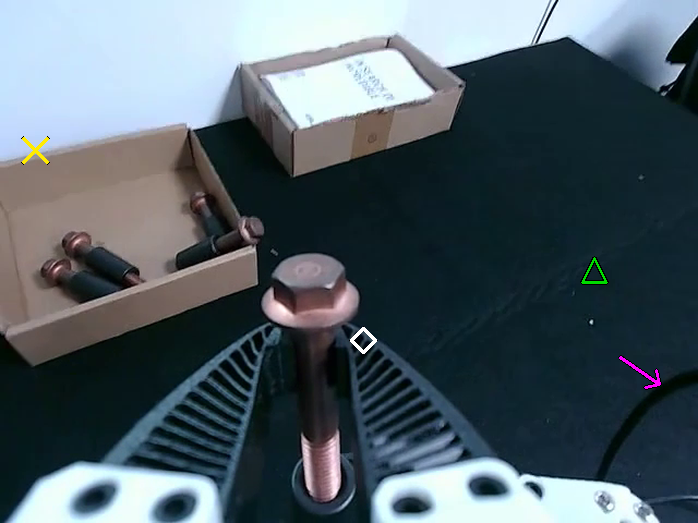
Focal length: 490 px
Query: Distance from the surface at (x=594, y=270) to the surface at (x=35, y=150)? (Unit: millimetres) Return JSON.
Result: {"estimate_mm": 460}
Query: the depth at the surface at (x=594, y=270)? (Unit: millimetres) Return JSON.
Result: {"estimate_mm": 385}
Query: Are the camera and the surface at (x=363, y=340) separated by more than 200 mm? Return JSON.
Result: {"estimate": false}
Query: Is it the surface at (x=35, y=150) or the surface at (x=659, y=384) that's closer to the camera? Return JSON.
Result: {"estimate": "surface at (x=659, y=384)"}
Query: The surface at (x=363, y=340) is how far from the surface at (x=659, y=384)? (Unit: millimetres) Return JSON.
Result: {"estimate_mm": 296}
